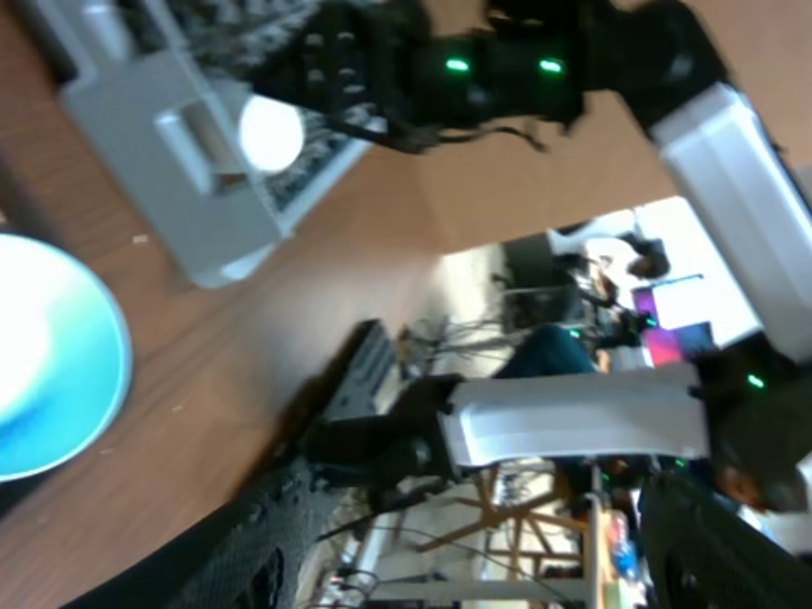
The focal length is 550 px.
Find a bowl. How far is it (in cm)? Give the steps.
Pixel: (27, 330)
Opposite edges: (30, 239), (30, 474)
Size in the image = 474 - 239 = 235 px
Real size ≈ 11.9 cm
Distance = focal length · real size / size in the image = 550 · 11.9 / 235 = 27.9 cm
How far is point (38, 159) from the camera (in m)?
0.340
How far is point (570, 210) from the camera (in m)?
0.936
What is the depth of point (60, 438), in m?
0.286
